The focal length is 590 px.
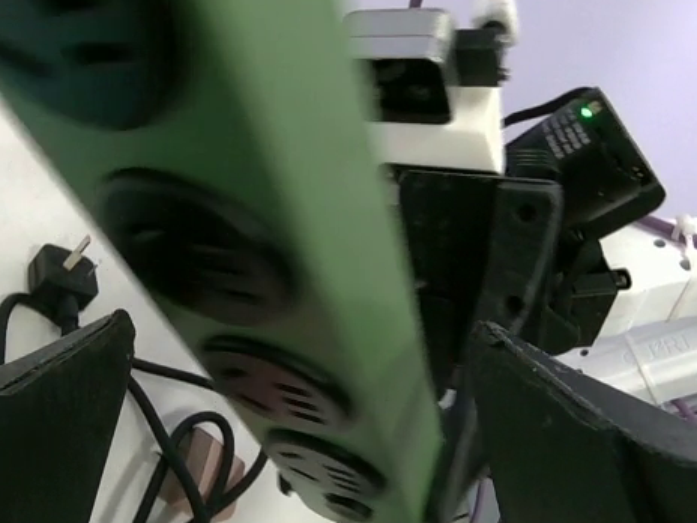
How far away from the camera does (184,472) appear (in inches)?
12.97

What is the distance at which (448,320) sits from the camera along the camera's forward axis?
0.24m

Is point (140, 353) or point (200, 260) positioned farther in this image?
point (140, 353)

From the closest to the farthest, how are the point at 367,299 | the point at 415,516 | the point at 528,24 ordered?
the point at 367,299 → the point at 415,516 → the point at 528,24

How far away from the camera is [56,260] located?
347 millimetres

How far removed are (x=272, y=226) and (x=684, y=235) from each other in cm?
35.1

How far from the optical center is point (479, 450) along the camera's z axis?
0.664ft

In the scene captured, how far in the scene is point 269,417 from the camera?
5.94 inches

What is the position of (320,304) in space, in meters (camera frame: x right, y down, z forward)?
(-0.005, 0.007, 0.101)

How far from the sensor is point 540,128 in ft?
0.96

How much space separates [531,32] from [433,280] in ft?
1.71

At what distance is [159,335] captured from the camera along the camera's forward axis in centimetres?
39.9

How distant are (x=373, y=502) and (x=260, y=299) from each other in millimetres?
105

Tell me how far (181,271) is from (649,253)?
329 millimetres

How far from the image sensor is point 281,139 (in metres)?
0.08

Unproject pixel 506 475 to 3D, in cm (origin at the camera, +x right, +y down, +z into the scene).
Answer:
(3.2, 4.3, 11.8)

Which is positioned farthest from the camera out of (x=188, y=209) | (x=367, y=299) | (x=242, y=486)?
(x=242, y=486)

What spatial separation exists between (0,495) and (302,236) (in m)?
0.06

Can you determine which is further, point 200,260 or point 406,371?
point 406,371

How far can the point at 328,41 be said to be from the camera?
3.15 inches

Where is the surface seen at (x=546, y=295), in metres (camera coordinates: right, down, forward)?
(0.078, 0.013, 0.236)

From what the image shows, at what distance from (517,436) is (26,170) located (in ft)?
1.21
